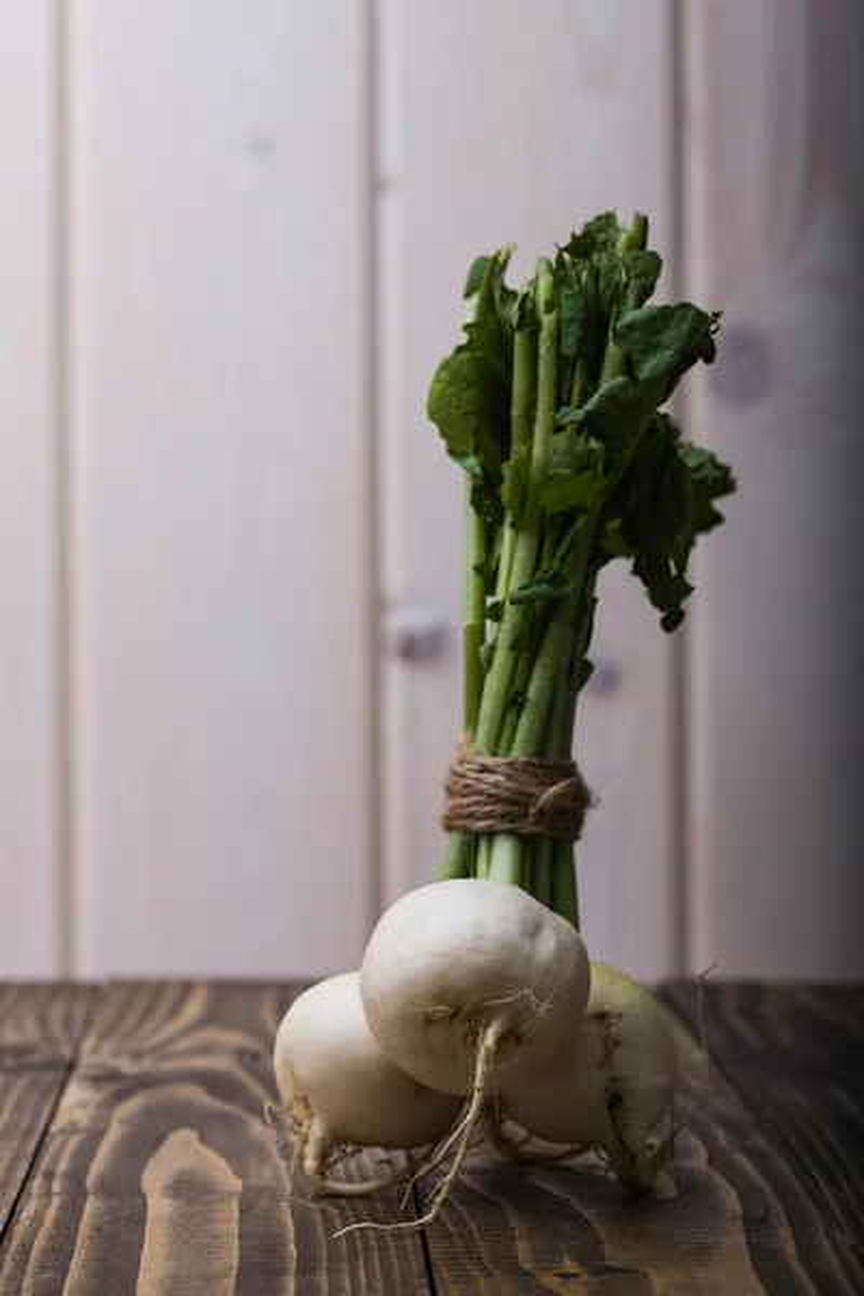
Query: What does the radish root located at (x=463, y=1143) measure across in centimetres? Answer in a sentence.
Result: The radish root located at (x=463, y=1143) has a width of 0.6 centimeters.
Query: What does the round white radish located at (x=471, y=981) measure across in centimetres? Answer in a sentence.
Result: The round white radish located at (x=471, y=981) has a width of 6.1 centimeters.
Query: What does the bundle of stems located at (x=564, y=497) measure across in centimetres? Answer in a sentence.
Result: The bundle of stems located at (x=564, y=497) has a width of 7.3 centimeters.
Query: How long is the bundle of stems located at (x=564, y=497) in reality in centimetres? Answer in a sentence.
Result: A ruler laid along the bundle of stems located at (x=564, y=497) would read about 19.3 centimeters.
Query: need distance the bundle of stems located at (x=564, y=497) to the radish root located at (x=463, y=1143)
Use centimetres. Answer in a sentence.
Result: The distance separating the bundle of stems located at (x=564, y=497) and the radish root located at (x=463, y=1143) is roughly 17.9 centimeters.
